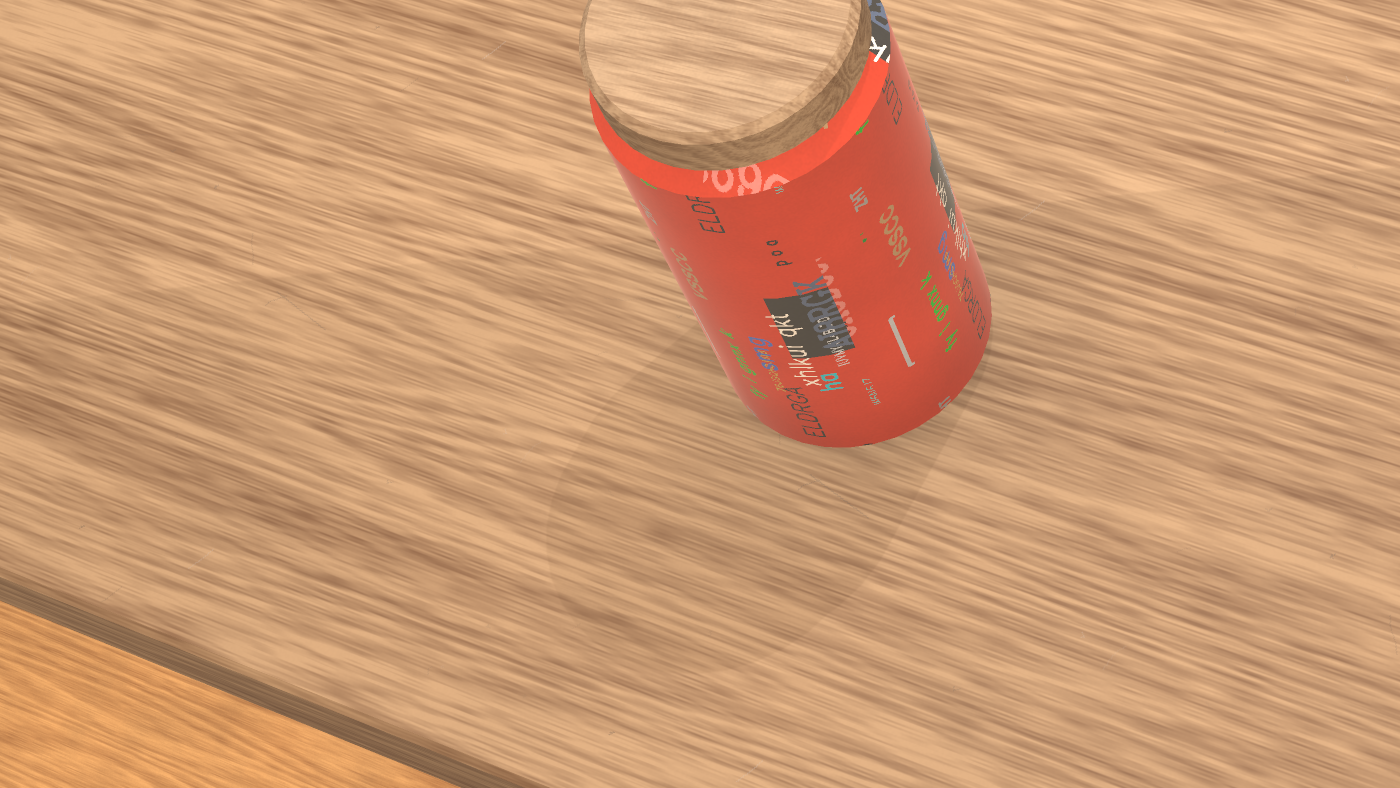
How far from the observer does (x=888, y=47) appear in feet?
2.623

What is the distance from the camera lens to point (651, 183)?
0.799 meters

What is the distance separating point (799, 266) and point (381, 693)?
172mm

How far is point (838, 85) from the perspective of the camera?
78.1 centimetres

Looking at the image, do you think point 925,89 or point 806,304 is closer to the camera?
point 806,304

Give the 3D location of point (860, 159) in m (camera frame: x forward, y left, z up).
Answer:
(0.799, -0.036, 0.053)

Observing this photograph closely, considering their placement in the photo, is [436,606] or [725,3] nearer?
[725,3]

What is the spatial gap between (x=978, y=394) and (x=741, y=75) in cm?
15.1

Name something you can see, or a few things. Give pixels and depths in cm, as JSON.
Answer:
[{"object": "jar", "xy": [795, 205], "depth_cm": 79.8}]

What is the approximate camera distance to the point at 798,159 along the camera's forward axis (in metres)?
0.789

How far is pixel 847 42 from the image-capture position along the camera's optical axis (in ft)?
2.560

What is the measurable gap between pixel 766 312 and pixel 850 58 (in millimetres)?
81

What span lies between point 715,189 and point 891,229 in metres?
0.054

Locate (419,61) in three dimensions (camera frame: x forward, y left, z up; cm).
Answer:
(99.9, 8.0, 9.4)

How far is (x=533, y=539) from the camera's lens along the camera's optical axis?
91.4 centimetres

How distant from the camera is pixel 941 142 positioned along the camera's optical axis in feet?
3.084

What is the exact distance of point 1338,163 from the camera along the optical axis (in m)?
0.905

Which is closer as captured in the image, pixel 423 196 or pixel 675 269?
pixel 675 269
